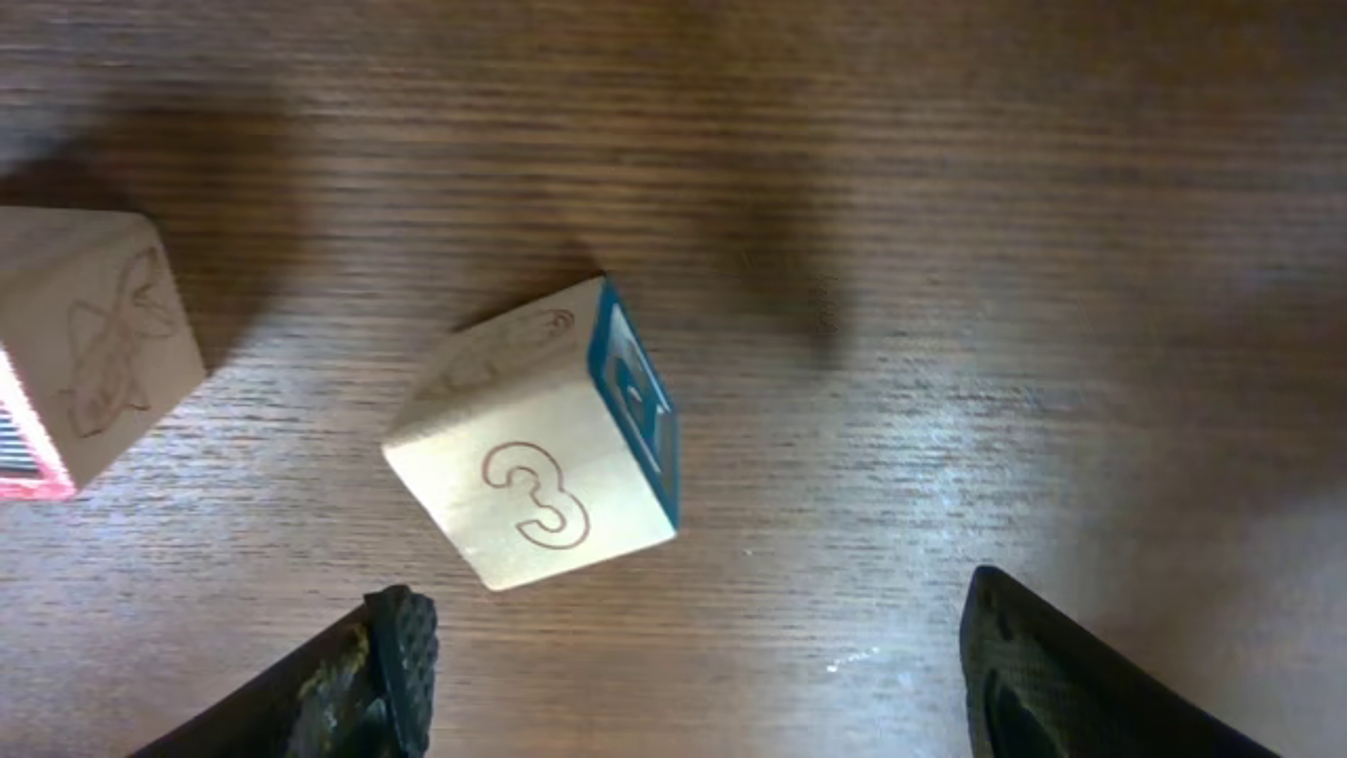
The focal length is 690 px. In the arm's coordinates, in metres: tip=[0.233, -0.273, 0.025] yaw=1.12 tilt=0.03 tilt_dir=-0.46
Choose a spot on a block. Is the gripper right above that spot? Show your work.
Block: pixel (531, 443)
Going straight down, the gripper lands at: (671, 473)
Offset right in the image ~ -0.017 m
Offset up in the image ~ 0.026 m
Image right, in the arm's axes = (cos(yaw), sin(yaw)) = (cos(1.12), sin(1.12)) = (0.436, 0.900)
Image up, in the arm's axes = (-sin(yaw), cos(yaw)) = (-0.900, 0.436)
Move = offset right * image right + offset up * image up = -0.017 * (0.436, 0.900) + 0.026 * (-0.900, 0.436) = (-0.031, -0.004) m
Goal = tip + move = (0.233, -0.273) + (-0.031, -0.004) = (0.202, -0.277) m
Distance to move = sqrt((-0.031)**2 + (-0.004)**2) = 0.031 m
Lined up (within 0.02 m)? 0.031 >= 0.02, so no
